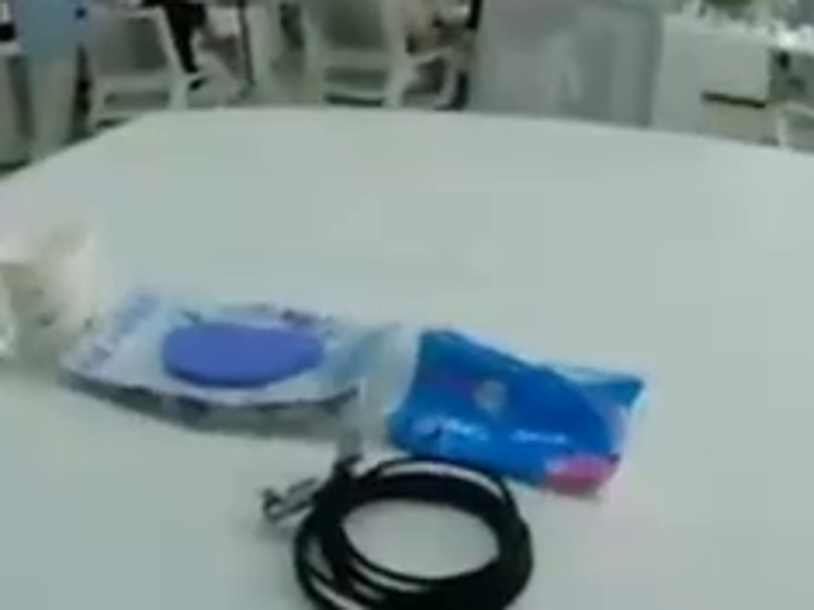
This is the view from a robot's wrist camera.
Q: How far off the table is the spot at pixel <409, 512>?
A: about 0.0 cm
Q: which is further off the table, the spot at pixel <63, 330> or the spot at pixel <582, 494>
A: the spot at pixel <63, 330>
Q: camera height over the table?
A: about 24.7 cm
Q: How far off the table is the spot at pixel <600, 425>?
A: about 1.6 cm
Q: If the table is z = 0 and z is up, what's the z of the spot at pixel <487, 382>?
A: about 2.2 cm
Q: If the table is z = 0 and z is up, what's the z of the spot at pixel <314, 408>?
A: about 1.7 cm
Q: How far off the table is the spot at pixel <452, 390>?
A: about 1.7 cm
